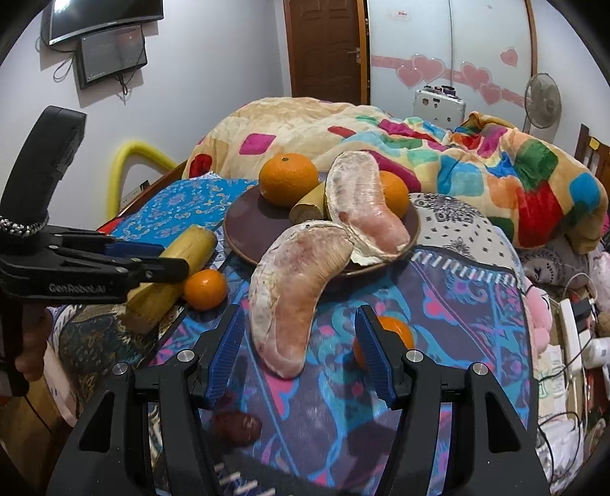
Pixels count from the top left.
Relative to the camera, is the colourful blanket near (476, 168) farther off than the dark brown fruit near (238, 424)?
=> yes
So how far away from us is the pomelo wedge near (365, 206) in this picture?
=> 17.4 centimeters
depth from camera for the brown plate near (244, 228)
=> 22.8 centimeters
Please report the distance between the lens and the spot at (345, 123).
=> 65.8 centimeters
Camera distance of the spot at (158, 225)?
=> 27.5 centimeters
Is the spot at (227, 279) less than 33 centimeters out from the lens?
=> yes
